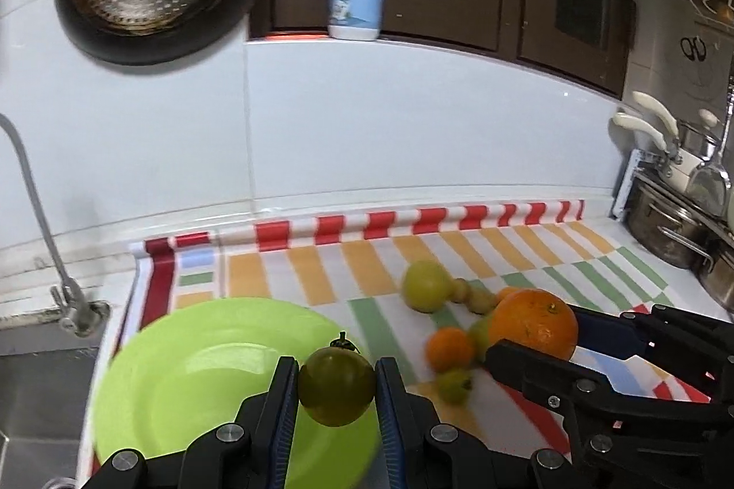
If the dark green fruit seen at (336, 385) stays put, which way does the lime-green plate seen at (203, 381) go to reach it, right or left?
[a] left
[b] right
[b]

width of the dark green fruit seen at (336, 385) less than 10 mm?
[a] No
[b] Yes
[a]

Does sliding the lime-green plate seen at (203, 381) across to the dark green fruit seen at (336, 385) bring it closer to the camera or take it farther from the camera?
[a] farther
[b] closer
[b]

